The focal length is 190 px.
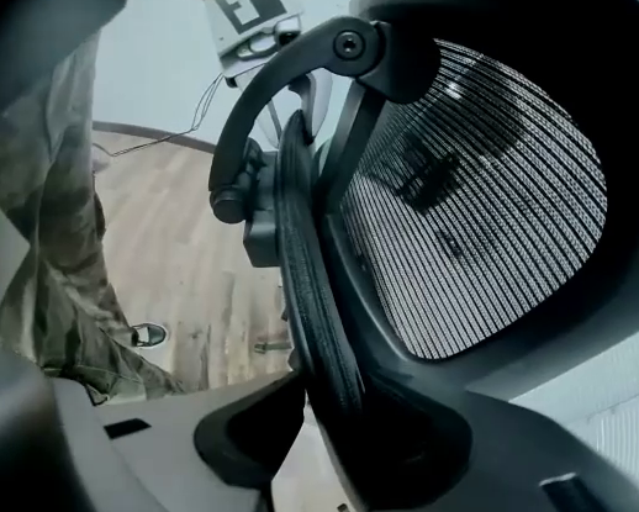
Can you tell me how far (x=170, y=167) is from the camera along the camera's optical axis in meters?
1.123

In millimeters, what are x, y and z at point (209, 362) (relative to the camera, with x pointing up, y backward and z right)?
(-454, -683, -496)

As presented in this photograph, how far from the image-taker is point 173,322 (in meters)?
0.693

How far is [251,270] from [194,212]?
0.525 meters

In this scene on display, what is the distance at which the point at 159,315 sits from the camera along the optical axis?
0.676m

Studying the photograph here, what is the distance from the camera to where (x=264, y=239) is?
17.5 centimetres

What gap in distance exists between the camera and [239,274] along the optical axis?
39.11 inches

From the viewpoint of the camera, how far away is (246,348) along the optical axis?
79.9cm

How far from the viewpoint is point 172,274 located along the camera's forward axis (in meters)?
0.800

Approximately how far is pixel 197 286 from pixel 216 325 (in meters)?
0.215

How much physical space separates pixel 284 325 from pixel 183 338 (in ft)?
1.644

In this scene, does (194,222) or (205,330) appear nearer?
(205,330)

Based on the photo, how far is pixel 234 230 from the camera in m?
1.135

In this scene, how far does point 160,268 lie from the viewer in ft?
2.568

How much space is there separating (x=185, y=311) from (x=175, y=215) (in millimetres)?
594

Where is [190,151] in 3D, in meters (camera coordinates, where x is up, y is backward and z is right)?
(0.881, -1.299, -1.063)

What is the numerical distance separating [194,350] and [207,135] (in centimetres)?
156.3

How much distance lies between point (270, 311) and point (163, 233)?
742mm

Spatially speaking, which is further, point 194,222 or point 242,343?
point 194,222

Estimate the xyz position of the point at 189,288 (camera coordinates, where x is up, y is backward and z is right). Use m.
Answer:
(-0.145, -0.814, -0.642)

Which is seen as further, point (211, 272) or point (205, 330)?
point (211, 272)
